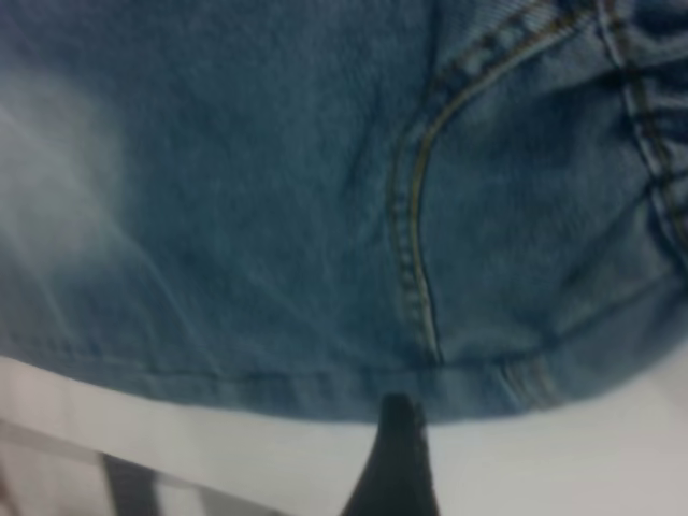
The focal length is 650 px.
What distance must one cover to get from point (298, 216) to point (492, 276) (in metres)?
0.07

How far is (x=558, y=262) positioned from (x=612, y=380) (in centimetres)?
3.7

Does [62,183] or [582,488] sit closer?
[582,488]

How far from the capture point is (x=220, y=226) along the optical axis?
254mm

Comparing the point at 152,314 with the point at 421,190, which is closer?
the point at 421,190

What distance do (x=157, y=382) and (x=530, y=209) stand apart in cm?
20.8

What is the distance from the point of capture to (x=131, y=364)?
0.32 meters

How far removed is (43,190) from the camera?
0.32 metres

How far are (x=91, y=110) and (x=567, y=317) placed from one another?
210 millimetres

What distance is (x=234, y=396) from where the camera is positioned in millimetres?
288

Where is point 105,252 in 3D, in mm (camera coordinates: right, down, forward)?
(-108, -6, 307)

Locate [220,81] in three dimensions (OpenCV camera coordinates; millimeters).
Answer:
(-41, -64, 231)

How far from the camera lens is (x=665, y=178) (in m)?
0.15

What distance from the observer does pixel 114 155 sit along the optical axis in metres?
0.28

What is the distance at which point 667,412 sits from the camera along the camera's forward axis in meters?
0.19

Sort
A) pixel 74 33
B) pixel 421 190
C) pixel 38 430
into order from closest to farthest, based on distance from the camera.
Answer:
pixel 421 190 → pixel 74 33 → pixel 38 430

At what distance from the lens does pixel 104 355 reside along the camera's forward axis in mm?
336

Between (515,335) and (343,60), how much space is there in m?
0.10

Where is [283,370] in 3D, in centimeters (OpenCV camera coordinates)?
(-2.2, 4.3, 26.2)

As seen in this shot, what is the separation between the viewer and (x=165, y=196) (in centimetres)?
26.9

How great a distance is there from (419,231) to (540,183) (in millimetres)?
39

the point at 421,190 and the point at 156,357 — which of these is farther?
the point at 156,357

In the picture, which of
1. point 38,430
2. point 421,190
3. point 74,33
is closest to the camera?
point 421,190
